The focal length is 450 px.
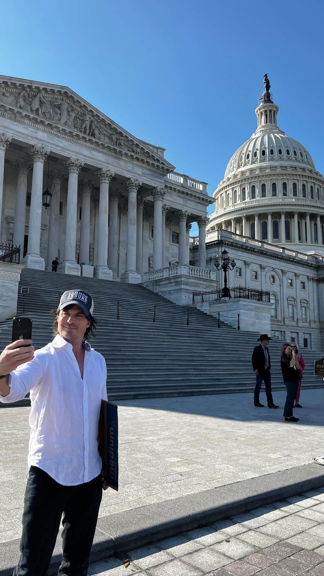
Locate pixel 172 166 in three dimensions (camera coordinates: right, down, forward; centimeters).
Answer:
(97, -1133, 4222)

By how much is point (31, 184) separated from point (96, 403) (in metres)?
39.3

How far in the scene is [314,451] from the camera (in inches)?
285

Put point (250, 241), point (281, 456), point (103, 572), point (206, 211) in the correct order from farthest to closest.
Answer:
1. point (250, 241)
2. point (206, 211)
3. point (281, 456)
4. point (103, 572)

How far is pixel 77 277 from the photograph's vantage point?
31531 millimetres

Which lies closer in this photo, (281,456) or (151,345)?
(281,456)

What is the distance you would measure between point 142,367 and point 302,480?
11.0 m

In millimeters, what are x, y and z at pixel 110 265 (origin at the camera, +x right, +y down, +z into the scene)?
(-4559, -2019, 40219)

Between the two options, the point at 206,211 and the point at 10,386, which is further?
the point at 206,211

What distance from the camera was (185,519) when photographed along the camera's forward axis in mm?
4199

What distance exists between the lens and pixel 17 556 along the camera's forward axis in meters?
3.37

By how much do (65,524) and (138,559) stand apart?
122 centimetres

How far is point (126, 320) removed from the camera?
23.4 m

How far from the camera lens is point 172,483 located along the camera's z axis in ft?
17.5

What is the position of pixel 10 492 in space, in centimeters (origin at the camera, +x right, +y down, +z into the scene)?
(-164, 221, 488)

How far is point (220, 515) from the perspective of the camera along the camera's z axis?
449cm

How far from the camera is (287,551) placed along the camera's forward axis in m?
3.79

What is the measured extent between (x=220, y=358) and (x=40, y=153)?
22287 millimetres

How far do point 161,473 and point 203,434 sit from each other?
2770 millimetres

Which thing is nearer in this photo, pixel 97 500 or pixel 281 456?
pixel 97 500

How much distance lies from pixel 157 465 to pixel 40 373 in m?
3.95

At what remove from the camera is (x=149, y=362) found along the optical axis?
17.1 meters

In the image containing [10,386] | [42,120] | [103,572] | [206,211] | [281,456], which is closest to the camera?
[10,386]
